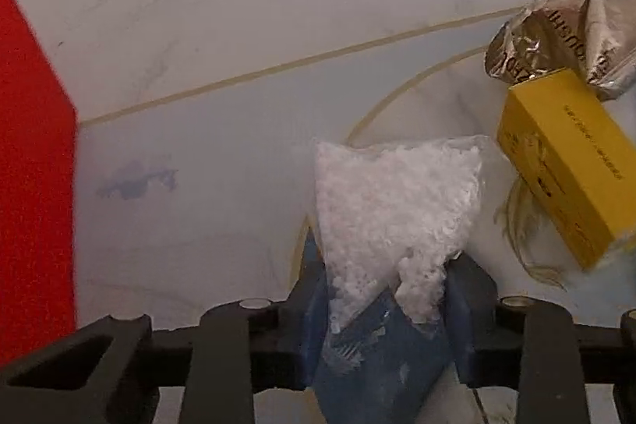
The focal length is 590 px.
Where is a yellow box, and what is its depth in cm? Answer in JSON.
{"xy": [601, 192], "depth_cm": 18.7}
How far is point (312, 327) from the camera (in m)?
0.113
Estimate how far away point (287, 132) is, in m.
0.241
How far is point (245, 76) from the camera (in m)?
0.260
